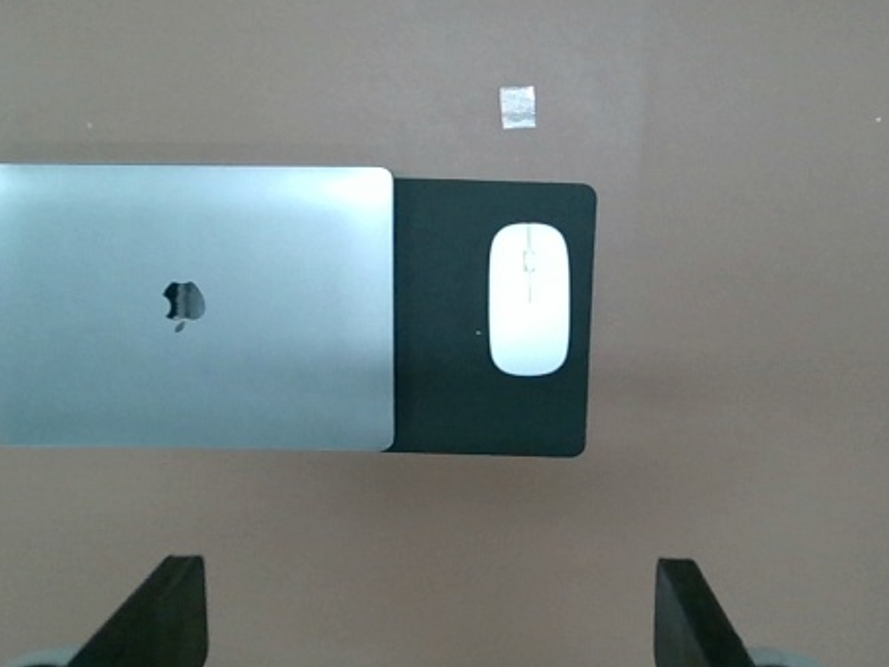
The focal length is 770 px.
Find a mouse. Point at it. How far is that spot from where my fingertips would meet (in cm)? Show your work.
Where the fingertips would meet: at (432, 576), depth ≈ 16.4 cm
Mouse: at (528, 264), depth ≈ 56.6 cm
Forward = object depth - fingertip depth = 56.6 - 16.4 = 40.2 cm
Right of the fingertips ≈ 4.6 cm
Down from the fingertips ≈ -8.0 cm
Straight-line distance = √(forward² + right² + down²) = √(40.2² + 4.6² + (-8.0)²) = 41.2 cm
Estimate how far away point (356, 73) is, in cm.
55.6
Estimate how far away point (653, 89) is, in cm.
55.6
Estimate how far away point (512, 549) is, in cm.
59.8
